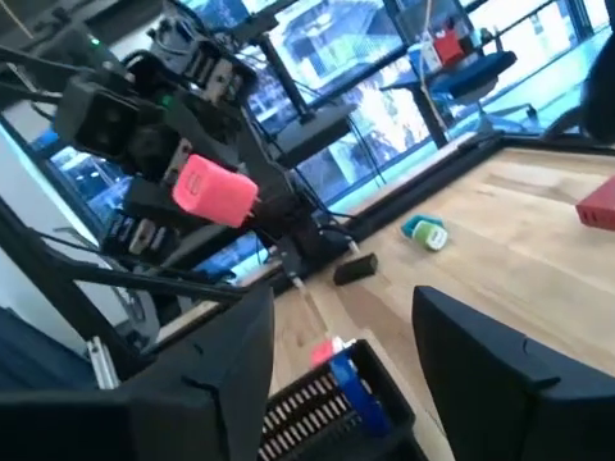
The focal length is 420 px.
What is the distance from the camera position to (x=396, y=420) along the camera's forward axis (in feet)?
1.082

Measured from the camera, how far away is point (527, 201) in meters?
0.508

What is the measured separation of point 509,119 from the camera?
3110 millimetres

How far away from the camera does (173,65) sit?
0.321m

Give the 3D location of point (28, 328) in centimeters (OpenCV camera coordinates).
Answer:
(-198.7, 69.9, 295.6)

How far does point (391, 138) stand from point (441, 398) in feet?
11.890

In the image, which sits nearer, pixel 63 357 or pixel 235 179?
pixel 235 179

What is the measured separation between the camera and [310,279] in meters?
0.654

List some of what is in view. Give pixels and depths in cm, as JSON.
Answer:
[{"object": "held charger", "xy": [214, 192], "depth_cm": 25.4}]

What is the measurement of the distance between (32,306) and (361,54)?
321.0cm

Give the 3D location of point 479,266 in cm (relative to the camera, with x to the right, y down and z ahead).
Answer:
(18.9, 4.0, 45.2)

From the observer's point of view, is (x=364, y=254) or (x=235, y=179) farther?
(x=364, y=254)

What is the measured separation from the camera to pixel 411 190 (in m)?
0.699

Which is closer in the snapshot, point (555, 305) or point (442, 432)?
point (442, 432)

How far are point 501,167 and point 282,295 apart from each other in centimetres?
39.4

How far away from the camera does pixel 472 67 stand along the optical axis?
2.768 meters

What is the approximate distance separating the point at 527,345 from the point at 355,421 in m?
0.321

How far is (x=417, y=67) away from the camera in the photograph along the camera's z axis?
2.419 metres
